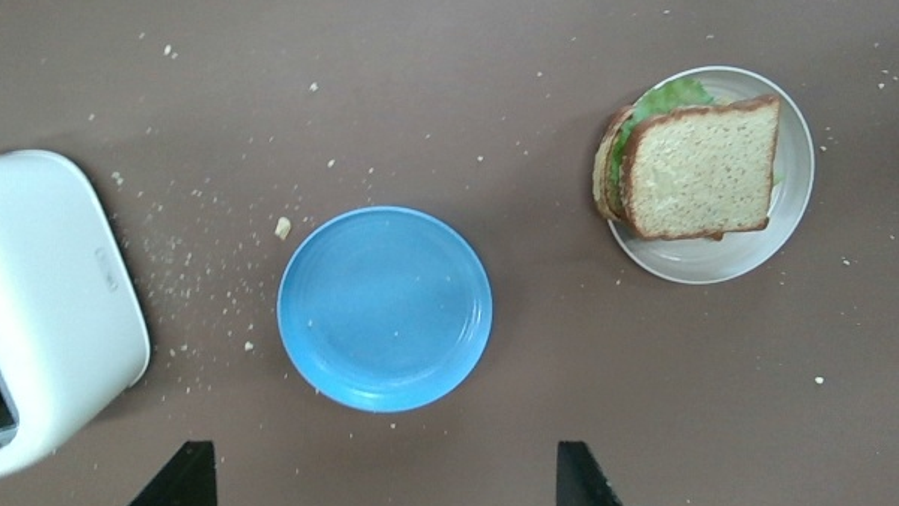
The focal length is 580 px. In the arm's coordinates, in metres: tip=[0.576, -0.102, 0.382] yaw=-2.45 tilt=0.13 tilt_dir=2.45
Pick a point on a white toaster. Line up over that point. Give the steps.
White toaster: pixel (47, 343)
Spot straight below the gripper: (403, 217)
Gap right in the picture ≈ -0.250 m
Gap up in the picture ≈ -0.059 m
Picture right, in the arm's axes = (cos(yaw), sin(yaw)) = (cos(-2.45), sin(-2.45)) = (-0.770, -0.638)
Picture up, in the arm's axes = (-sin(yaw), cos(yaw)) = (0.638, -0.770)
Move = gap right × picture right + gap up × picture up = -0.250 × (-0.770, -0.638) + (-0.059) × (0.638, -0.770) = (0.155, 0.205) m
New position = tip + move = (0.576, -0.102) + (0.155, 0.205) = (0.731, 0.103) m
Distance to move = √(0.155² + 0.205²) = 0.257 m
Lined up before the move (within 0.02 m)? 0.257 ≥ 0.02, so no
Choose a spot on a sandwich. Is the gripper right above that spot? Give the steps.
Sandwich: pixel (684, 159)
Spot straight below the gripper: (403, 217)
Gap right in the picture ≈ 0.226 m
Gap up in the picture ≈ 0.052 m
Picture right, in the arm's axes = (cos(yaw), sin(yaw)) = (cos(-2.45), sin(-2.45)) = (-0.770, -0.638)
Picture up, in the arm's axes = (-sin(yaw), cos(yaw)) = (0.638, -0.770)
Move = gap right × picture right + gap up × picture up = 0.226 × (-0.770, -0.638) + 0.052 × (0.638, -0.770) = (-0.141, -0.184) m
New position = tip + move = (0.576, -0.102) + (-0.141, -0.184) = (0.435, -0.286) m
Distance to move = √((-0.141)² + (-0.184)²) = 0.232 m
Lined up (within 0.02 m)? 0.232 ≥ 0.02, so no
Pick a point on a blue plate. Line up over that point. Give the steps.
Blue plate: pixel (385, 309)
Spot straight below the gripper: (403, 217)
Gap right in the picture ≈ -0.021 m
Gap up in the picture ≈ -0.091 m
Picture right, in the arm's axes = (cos(yaw), sin(yaw)) = (cos(-2.45), sin(-2.45)) = (-0.770, -0.638)
Picture up, in the arm's axes = (-sin(yaw), cos(yaw)) = (0.638, -0.770)
Move = gap right × picture right + gap up × picture up = -0.021 × (-0.770, -0.638) + (-0.091) × (0.638, -0.770) = (-0.042, 0.083) m
New position = tip + move = (0.576, -0.102) + (-0.042, 0.083) = (0.534, -0.019) m
Distance to move = √((-0.042)² + 0.083²) = 0.093 m
Lined up before the move (within 0.02 m)? 0.093 ≥ 0.02, so no
